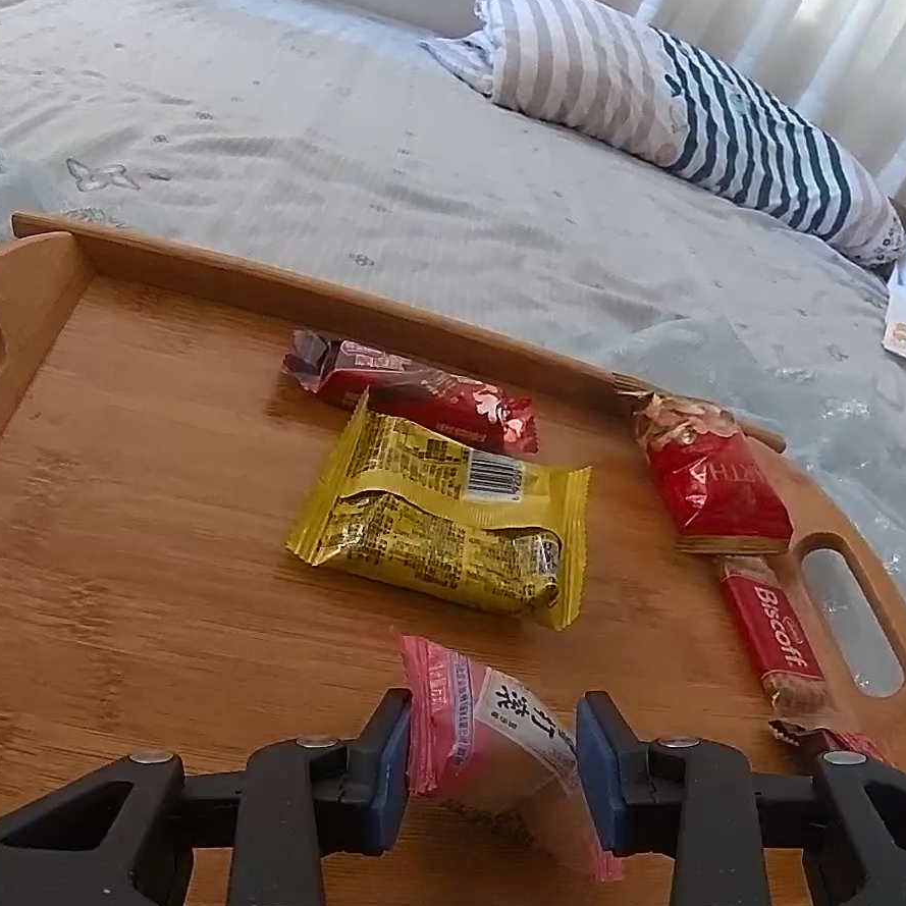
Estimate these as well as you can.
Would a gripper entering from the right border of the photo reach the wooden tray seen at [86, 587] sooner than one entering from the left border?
no

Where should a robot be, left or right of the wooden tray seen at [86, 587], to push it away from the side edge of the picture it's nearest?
left

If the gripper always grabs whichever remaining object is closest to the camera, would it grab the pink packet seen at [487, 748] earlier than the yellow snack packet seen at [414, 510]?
yes

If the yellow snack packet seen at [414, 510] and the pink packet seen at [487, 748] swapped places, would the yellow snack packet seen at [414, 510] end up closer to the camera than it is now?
yes

